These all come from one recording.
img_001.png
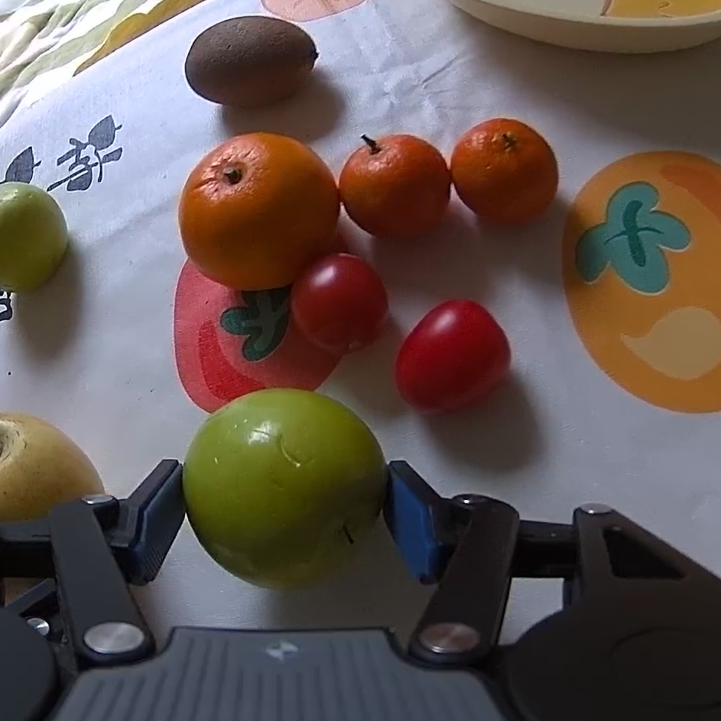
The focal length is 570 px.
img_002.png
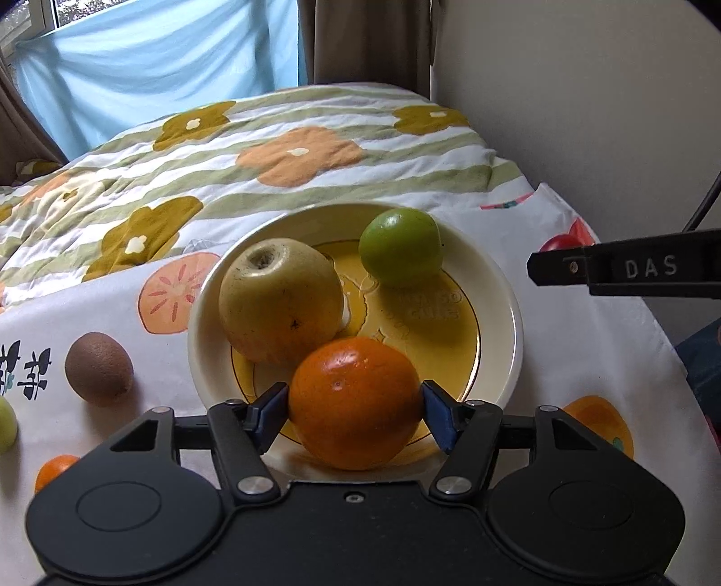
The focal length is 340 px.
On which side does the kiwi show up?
Left
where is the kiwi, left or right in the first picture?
Left
